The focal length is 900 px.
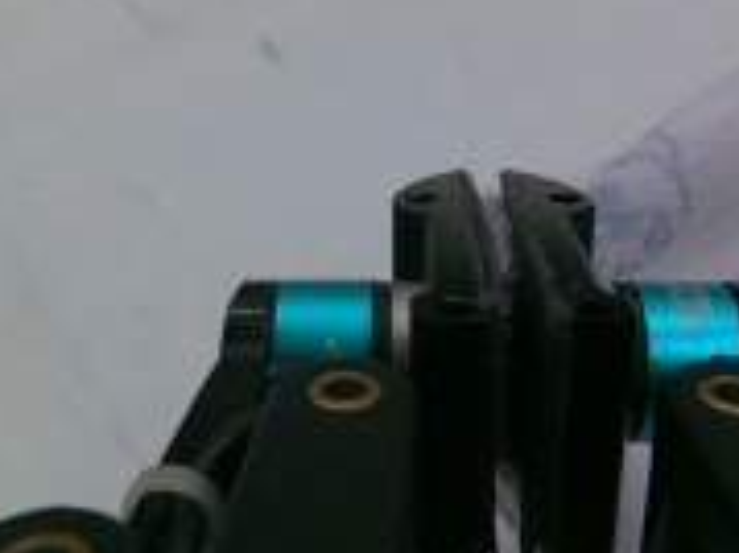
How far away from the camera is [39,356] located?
21.3 centimetres

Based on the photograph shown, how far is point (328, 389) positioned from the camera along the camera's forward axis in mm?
75

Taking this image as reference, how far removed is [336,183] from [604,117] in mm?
74

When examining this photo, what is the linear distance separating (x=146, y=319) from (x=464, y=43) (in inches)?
4.64

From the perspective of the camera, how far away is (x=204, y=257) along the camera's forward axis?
223 mm

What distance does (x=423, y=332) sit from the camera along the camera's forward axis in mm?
80

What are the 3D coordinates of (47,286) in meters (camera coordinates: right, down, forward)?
(-0.079, 0.002, 0.223)

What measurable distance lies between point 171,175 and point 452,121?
0.076 metres

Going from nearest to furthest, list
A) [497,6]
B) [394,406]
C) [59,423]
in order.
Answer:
[394,406]
[59,423]
[497,6]

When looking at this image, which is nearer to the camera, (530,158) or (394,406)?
(394,406)

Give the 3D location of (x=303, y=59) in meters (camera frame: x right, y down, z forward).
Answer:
(-0.019, -0.063, 0.255)

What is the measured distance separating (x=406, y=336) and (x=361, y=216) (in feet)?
0.475

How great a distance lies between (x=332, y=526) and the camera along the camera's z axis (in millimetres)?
59

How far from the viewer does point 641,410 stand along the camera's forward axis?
81 millimetres

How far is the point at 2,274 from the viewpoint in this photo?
0.225 meters

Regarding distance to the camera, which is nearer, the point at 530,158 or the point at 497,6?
the point at 530,158

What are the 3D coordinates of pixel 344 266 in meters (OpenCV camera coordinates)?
(-0.006, -0.003, 0.219)

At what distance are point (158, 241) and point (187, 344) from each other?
0.100 ft

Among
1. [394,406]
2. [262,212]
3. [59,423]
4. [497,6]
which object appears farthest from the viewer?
[497,6]

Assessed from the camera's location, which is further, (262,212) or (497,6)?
(497,6)

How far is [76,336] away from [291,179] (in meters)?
0.065

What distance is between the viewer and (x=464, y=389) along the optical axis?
0.081m

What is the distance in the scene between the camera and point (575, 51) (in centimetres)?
25.0
